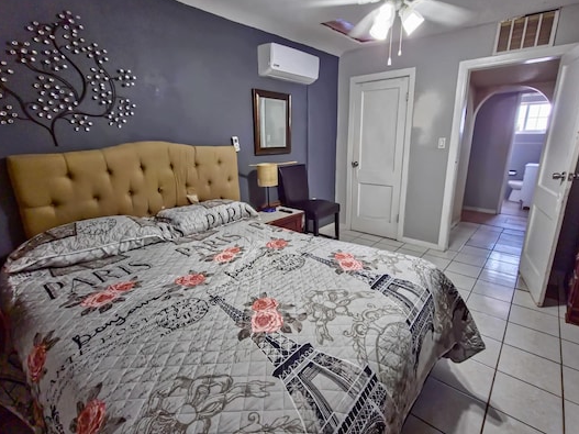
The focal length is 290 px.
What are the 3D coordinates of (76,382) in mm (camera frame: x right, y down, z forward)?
(-605, 472, 848)

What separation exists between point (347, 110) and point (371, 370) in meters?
3.38

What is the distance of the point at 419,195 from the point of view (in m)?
3.30

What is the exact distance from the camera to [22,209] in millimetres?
1601

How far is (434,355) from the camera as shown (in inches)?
51.3

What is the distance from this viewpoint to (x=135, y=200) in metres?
2.05

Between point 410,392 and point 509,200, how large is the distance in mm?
5969

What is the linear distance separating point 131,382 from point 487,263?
3272 millimetres

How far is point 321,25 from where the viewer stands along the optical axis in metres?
2.63

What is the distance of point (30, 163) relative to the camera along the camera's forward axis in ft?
5.21

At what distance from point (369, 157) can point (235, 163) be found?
1838mm

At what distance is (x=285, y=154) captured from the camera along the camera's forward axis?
3.18m

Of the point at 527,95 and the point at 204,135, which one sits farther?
the point at 527,95

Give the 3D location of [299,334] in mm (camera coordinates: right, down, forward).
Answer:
(36, 396, 969)

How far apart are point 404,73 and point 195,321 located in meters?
3.27

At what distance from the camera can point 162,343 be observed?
0.94 m

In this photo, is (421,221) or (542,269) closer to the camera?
(542,269)

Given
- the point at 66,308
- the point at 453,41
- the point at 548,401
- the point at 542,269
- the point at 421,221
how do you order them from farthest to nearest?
the point at 421,221 > the point at 453,41 > the point at 542,269 > the point at 548,401 > the point at 66,308

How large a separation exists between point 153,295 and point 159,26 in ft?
6.30

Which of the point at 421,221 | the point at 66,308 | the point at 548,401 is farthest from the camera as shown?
the point at 421,221

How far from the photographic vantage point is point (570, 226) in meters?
2.41

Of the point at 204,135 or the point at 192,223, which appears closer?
the point at 192,223

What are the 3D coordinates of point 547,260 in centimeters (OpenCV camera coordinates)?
(194, 33, 207)
